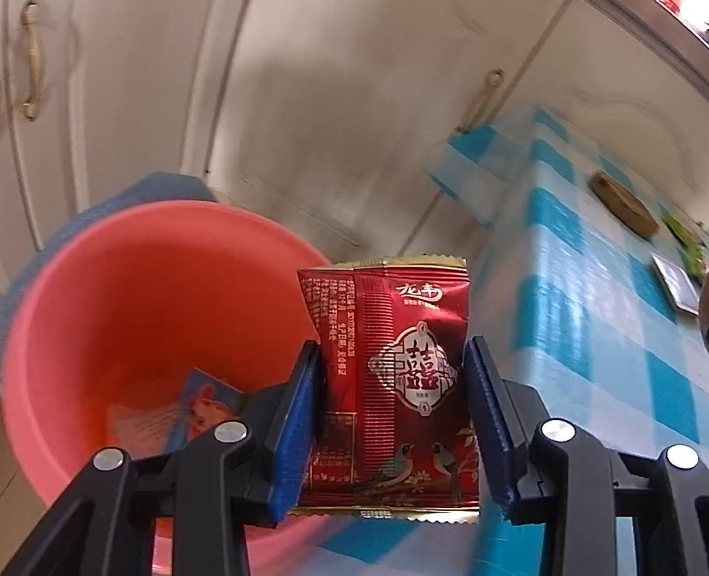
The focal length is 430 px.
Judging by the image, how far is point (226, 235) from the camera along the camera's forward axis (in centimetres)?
28.5

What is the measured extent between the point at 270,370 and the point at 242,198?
539mm

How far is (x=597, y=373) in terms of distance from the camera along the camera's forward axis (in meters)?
0.20

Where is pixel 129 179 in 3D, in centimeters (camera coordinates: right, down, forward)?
(-35.3, -15.7, 58.1)

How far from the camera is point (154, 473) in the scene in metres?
0.07

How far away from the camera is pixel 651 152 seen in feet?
1.55

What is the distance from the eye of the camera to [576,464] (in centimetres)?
6.5

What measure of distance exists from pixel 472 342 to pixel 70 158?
521 millimetres

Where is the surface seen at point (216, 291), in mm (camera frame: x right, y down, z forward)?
(-108, 4, 322)

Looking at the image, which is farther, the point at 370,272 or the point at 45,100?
the point at 45,100

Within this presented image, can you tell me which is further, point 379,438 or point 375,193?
point 375,193

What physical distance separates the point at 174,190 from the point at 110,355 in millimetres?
153

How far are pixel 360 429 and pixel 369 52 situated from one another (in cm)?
57.1

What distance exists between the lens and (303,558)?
196mm

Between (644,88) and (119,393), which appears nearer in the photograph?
(119,393)

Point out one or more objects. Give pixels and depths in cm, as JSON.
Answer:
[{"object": "red snack packet", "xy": [394, 380], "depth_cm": 11.0}, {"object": "pink bucket", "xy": [123, 290], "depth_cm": 27.8}]

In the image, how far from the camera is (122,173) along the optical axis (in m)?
0.55

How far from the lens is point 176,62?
0.51 m
